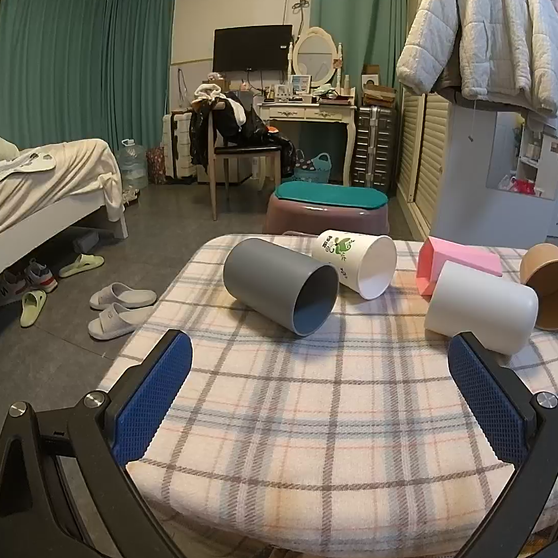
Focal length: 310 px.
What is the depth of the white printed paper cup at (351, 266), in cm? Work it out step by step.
Physical size ≈ 6.0 cm
Opposite edges: (350, 288), (355, 233)
Size in the image = sqrt((355 - 350)^2 + (288 - 233)^2) = 55 px
Distance from the camera = focal length * physical size / size in the image = 310 * 6.0 / 55 = 33.8 cm
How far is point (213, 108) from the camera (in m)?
1.595
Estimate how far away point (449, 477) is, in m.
0.153
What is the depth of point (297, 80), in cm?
240.7
